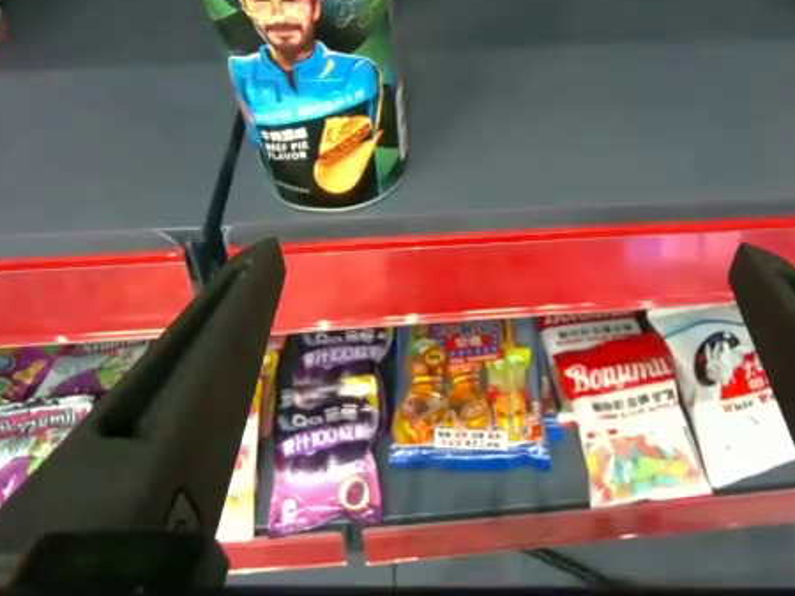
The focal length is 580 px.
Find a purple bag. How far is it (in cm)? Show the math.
Position in the image: (329, 412)
Endpoints: (276, 429), (375, 435)
Apparent span = √((375 - 276)² + (435 - 429)²) = 99 px
Actual span ≈ 10.3 cm
Distance from the camera = focal length · actual span / apparent span = 580 · 10.3 / 99 = 60.3 cm
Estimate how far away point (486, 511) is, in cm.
56.2
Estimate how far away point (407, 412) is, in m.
0.589
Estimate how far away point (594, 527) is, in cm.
58.1
